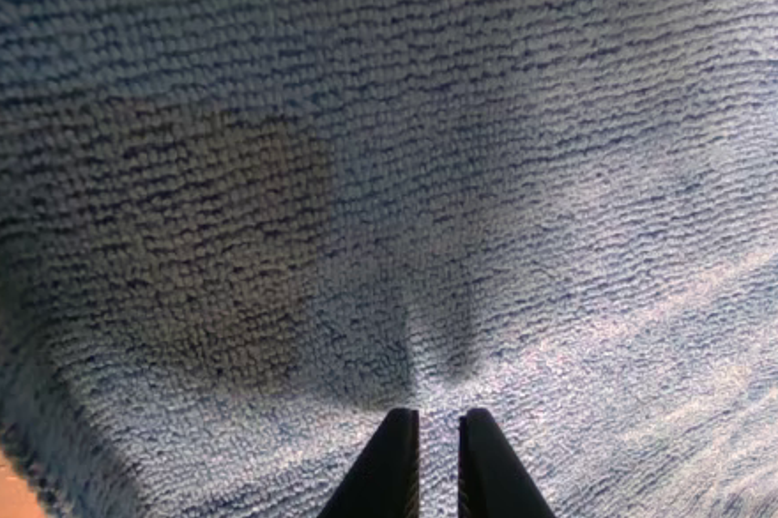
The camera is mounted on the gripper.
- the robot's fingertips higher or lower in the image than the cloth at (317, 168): lower
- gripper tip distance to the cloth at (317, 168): 5 cm
